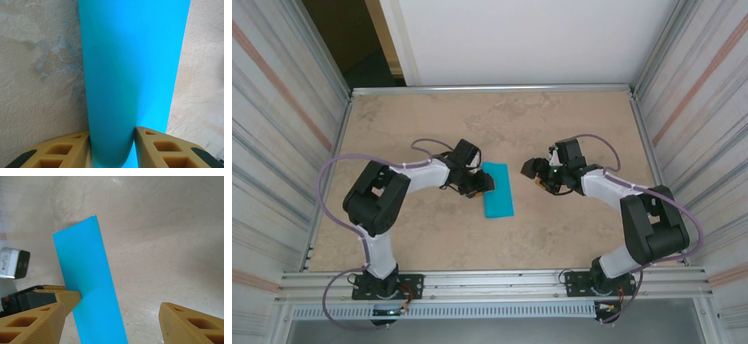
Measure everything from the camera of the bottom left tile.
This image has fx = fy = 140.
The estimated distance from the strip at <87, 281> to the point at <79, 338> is 144 mm.
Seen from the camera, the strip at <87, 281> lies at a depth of 207 mm.
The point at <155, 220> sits 124 mm from the camera.
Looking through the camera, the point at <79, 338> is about 272 mm away.
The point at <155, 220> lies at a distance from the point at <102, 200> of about 73 mm.
